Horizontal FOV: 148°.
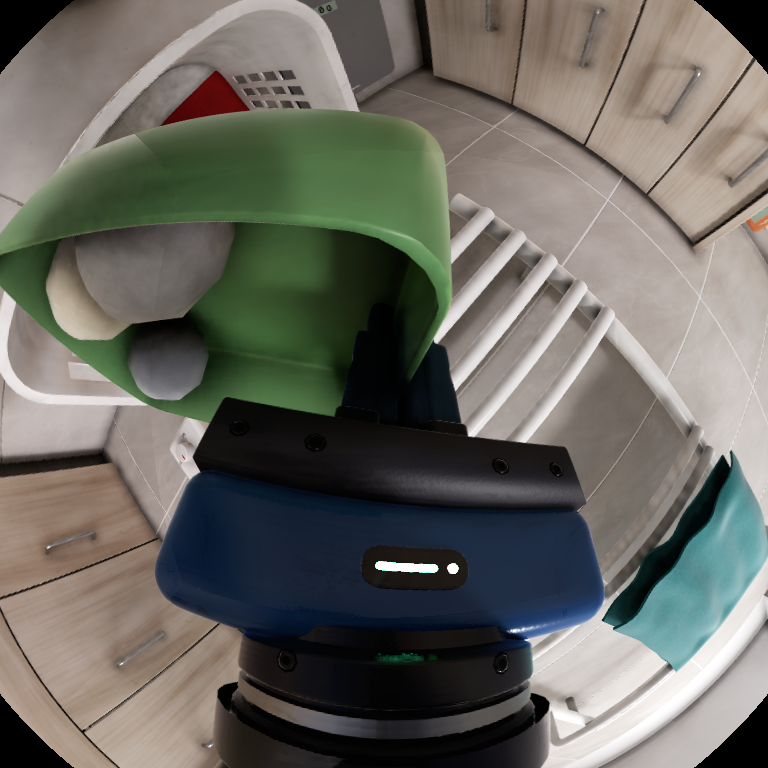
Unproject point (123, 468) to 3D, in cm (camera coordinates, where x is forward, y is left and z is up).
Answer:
(59.0, 73.8, -23.9)

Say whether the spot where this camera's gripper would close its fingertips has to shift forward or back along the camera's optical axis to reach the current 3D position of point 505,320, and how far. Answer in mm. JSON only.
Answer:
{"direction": "forward", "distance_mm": 187}

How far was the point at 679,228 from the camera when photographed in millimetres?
371

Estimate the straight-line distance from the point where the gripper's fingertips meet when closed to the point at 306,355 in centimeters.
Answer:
10.6

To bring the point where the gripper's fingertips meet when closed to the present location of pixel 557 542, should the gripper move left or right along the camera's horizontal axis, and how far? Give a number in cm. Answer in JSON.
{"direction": "right", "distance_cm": 3.1}

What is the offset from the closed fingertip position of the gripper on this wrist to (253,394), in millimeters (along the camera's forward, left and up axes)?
(76, 113, -36)

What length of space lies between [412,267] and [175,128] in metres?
0.108

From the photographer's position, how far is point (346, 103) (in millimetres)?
280

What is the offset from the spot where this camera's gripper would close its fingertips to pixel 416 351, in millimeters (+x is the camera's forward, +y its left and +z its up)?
(-75, -2, -19)

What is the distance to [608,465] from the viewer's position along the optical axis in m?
0.396

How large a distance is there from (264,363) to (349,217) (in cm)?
21.9

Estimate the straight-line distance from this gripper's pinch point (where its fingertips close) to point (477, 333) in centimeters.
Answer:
33.5

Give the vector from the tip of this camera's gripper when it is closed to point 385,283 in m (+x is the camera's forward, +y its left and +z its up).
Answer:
(-0.004, 0.006, 0.024)

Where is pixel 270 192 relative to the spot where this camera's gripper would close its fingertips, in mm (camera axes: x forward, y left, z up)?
(-109, 26, 6)

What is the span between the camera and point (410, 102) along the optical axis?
49.9cm

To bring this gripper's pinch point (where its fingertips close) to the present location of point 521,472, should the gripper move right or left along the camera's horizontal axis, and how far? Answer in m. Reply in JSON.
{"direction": "right", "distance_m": 0.027}

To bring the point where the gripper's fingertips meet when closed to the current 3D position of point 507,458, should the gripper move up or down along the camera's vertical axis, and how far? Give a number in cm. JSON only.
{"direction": "down", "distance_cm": 4.6}

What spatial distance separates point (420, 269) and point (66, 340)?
201 mm

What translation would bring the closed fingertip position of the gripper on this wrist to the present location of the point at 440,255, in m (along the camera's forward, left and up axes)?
(-0.102, -0.004, -0.005)

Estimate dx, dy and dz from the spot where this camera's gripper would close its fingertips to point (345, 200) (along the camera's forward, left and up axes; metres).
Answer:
(-0.108, 0.013, 0.003)
